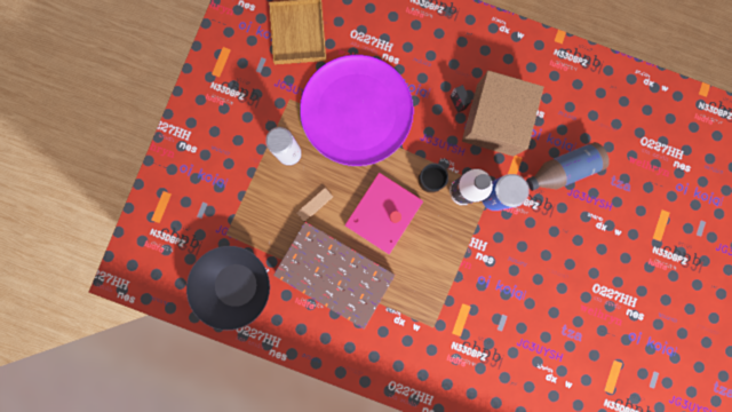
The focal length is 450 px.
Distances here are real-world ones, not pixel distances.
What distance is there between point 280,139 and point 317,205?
about 7.2 in
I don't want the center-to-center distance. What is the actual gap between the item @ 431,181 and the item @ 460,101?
about 5.3 in
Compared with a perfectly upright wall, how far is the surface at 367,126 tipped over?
about 90°
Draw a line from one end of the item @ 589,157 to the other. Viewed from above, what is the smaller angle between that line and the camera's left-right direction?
about 23°
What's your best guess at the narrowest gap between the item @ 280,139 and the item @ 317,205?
about 3.4 in
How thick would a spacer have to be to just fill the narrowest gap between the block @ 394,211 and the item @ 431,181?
about 0.9 in
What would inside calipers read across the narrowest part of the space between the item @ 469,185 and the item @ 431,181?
about 0.6 in
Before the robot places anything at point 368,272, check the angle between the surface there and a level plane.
about 0°
